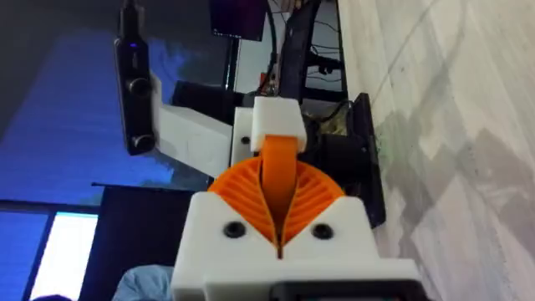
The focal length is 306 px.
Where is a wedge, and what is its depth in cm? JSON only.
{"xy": [279, 159], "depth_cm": 17.3}
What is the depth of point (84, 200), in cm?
228.4
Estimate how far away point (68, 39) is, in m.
2.598
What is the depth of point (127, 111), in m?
0.295
